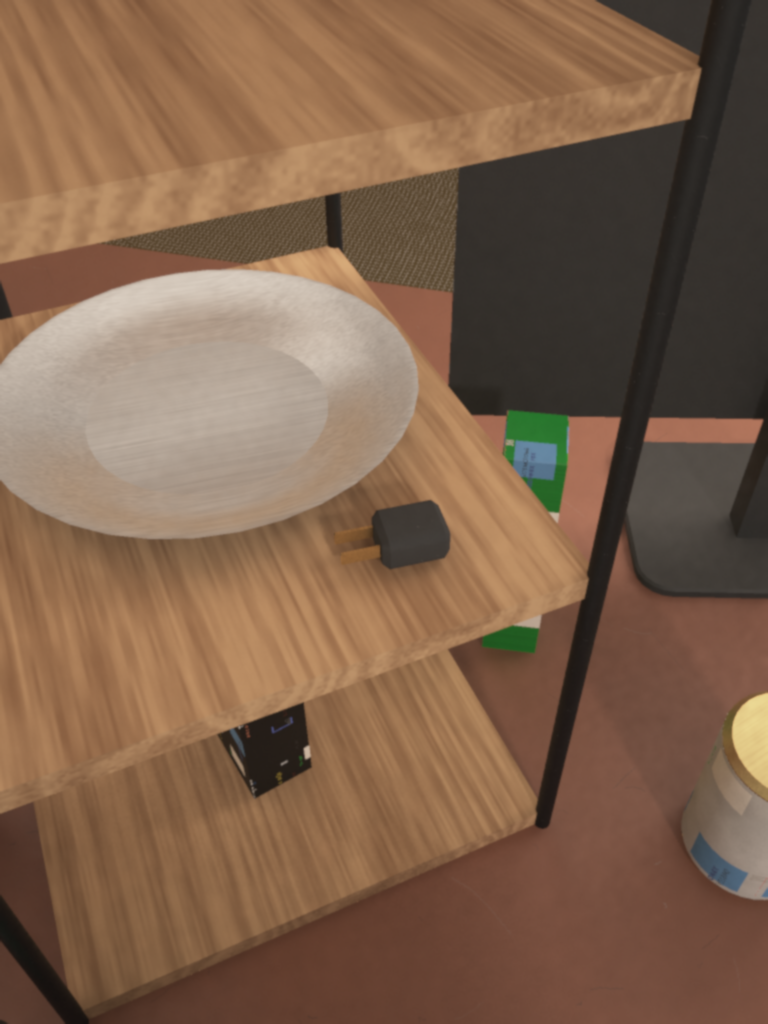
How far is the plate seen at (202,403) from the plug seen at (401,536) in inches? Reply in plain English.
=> Approximately 6.0 inches.
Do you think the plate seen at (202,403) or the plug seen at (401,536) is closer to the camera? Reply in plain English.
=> The plug.
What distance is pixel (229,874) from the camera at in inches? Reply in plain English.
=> Roughly 21.3 inches from the viewpoint.
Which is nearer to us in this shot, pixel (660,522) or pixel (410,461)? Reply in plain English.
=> Pixel (410,461).
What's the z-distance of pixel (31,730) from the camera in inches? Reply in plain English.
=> Somewhere near 14.2 inches.
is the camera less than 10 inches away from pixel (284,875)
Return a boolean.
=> false
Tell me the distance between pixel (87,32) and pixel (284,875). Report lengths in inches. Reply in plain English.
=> Around 17.3 inches.
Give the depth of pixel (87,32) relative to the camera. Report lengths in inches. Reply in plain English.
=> The camera is 11.3 inches from pixel (87,32).
